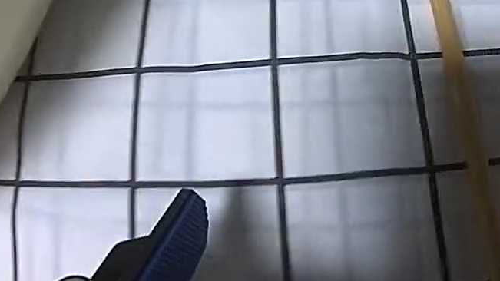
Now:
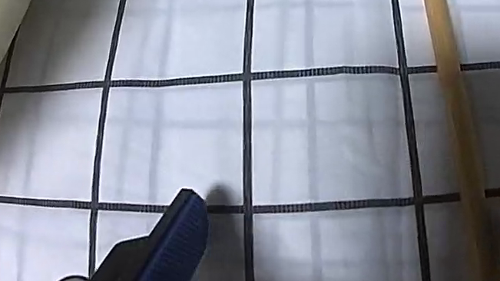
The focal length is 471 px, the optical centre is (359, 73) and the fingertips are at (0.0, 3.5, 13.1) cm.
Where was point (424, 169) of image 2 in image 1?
[435, 142]
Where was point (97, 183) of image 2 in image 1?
[135, 163]
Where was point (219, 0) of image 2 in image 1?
out of view
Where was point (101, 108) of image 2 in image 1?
[134, 93]
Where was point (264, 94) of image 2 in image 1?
[290, 77]
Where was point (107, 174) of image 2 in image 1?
[144, 154]
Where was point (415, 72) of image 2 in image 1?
[423, 58]
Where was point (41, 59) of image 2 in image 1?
[69, 48]
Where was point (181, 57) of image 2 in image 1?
[210, 45]
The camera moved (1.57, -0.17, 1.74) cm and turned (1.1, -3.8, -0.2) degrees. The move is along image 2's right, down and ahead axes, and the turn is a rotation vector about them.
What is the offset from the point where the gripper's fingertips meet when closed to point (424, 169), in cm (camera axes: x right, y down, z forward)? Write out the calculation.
Same point in image 1: (435, 142)
Lens distortion: small
Without the rotation = (435, 142) rotated by (-1.1, 3.8, 0.2) degrees = (467, 153)
Disparity in x = 467 - 424 = 43 px
Pixels from centre = 467 - 359 = 108 px
Depth = (focal length * move right - pixels from centre * move ahead) / disparity = (471 * 1.57 - 108 * 1.74) / 43 = (739.47 - 187.92) / 43 = 551.55 / 43 = 12.8 cm
Right of the camera = (x - centre x) * depth / focal length = (424 - 359) * 12.8 / 471 = 1.8 cm
Down from the camera = (y - centre y) * depth / focal length = (169 - 73) * 12.8 / 471 = 2.6 cm
From the fingertips = (right, down, depth) - fingertips = (1.8, 2.6, 12.8) - (0.0, 3.5, 13.1) = (1.8, -0.9, -0.3) cm
Would the fingertips close on that exact spot? yes
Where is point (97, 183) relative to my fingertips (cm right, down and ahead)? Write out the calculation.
Same point in image 1: (135, 163)
Lens distortion: too large to triangulate
Estimated depth ~ 12.3 cm
Right of the camera ~ -7.9 cm
Down from the camera ~ 3.3 cm
From the fingertips = (right, down, depth) - fingertips = (-7.9, 3.3, 12.3) - (0.0, 3.5, 13.1) = (-7.9, -0.2, -0.8) cm
Would the fingertips close on that exact spot? no
